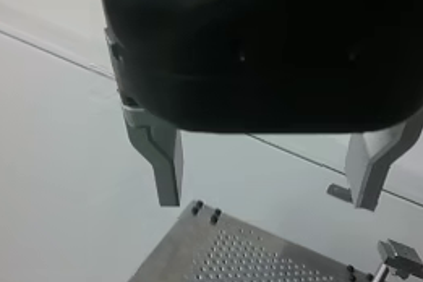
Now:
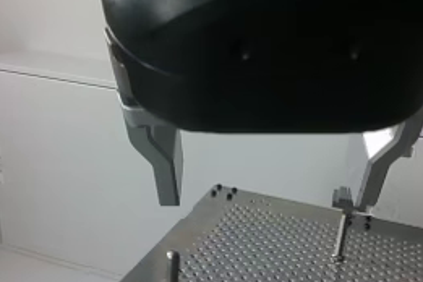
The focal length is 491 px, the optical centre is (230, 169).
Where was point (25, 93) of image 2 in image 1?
out of view
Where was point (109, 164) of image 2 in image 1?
[27, 144]
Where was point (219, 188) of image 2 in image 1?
[200, 206]
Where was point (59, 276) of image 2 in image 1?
out of view
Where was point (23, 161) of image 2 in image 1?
out of view
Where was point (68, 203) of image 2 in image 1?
out of view
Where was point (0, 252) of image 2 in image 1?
out of view
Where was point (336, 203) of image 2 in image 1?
[392, 261]
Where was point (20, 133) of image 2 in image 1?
out of view
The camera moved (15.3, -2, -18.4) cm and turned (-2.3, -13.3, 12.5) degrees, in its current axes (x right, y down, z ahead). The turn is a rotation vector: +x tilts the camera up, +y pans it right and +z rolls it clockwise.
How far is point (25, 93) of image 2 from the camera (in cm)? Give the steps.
Match in image 1: out of view, so can't triangulate
Depth by eye ≈ 156.1 cm
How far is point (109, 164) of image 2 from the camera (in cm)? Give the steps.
Match in image 1: (27, 144)
Lens distortion: small
With the camera's turn undone = (27, 144) rotated by (2.3, 13.3, -12.5) degrees = (147, 156)
Disparity in x = 147 - 109 = 38 px
Pixels from centre = 147 - 230 = -83 px
Depth = (focal length × move right - pixels from centre × move ahead) / disparity = (491 × 15.3 - (-83) × (-18.4)) / 38 = (7512.3 - 1527.2) / 38 = 5985.1 / 38 = 157.5 cm
